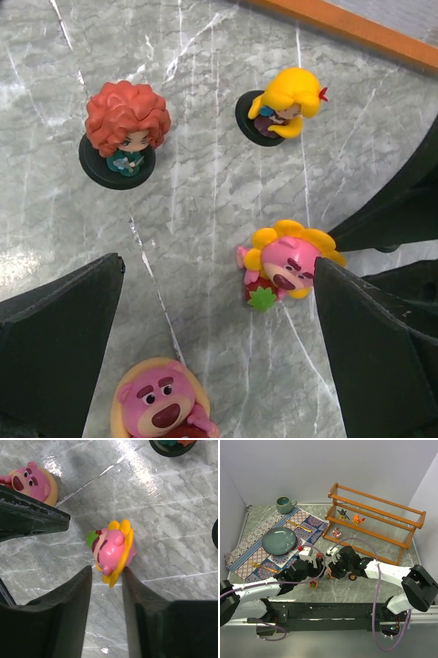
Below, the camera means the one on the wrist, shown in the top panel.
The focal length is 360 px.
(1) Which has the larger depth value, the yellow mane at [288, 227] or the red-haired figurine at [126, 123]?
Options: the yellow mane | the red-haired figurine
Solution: the yellow mane
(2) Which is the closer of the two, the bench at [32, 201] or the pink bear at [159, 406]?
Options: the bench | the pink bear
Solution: the pink bear
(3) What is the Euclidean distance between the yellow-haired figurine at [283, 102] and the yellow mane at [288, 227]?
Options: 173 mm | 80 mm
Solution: 80 mm
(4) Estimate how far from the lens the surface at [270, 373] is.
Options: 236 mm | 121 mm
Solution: 236 mm
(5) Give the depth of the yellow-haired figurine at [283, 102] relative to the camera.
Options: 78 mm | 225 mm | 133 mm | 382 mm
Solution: 225 mm
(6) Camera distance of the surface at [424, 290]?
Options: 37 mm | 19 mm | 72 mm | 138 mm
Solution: 138 mm
